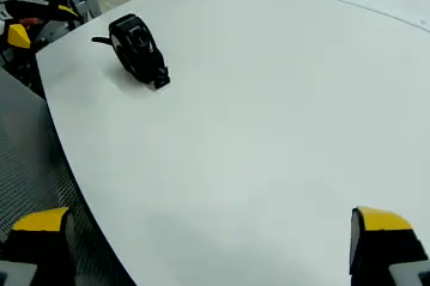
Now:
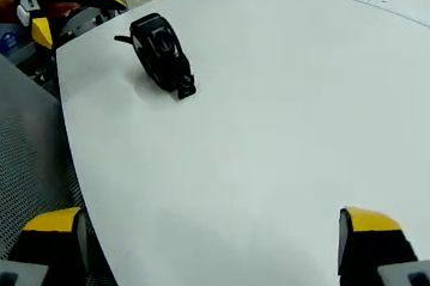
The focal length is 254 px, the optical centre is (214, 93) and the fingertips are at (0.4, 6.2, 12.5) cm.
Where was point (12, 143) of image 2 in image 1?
[8, 137]
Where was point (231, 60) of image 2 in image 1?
[202, 54]
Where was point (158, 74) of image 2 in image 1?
[136, 68]
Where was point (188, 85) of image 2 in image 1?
[162, 76]
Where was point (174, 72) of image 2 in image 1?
[149, 65]
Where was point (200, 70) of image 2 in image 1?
[173, 63]
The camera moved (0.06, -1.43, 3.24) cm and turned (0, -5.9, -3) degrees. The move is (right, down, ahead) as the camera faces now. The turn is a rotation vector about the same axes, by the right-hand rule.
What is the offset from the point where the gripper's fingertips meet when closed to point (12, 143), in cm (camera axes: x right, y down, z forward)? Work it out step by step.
Same point in image 1: (8, 137)
Lens distortion: too large to triangulate
Depth ≈ 20.1 cm
Right of the camera ≈ -21.2 cm
Down from the camera ≈ 5.2 cm
From the fingertips = (right, down, depth) - fingertips = (-21.2, 5.2, 20.1) - (0.4, 6.2, 12.5) = (-21.6, -1.0, 7.6) cm
Would closing now pinch that exact spot? no
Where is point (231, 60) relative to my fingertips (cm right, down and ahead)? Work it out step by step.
Same point in image 1: (202, 54)
Lens distortion: small
With the camera's turn undone = (202, 54) rotated by (0, 5.9, 3) degrees = (230, 54)
Disparity in y = 54 - 60 = -6 px, too small to triangulate
Depth ≈ 34.6 cm
Right of the camera = (x - centre x) × depth / focal length = (231 - 214) × 34.6 / 254 = 2.3 cm
Down from the camera = (y - centre y) × depth / focal length = (60 - 93) × 34.6 / 254 = -4.5 cm
From the fingertips = (right, down, depth) - fingertips = (2.3, -4.5, 34.6) - (0.4, 6.2, 12.5) = (1.9, -10.7, 22.1) cm
Would closing now pinch that exact spot? no
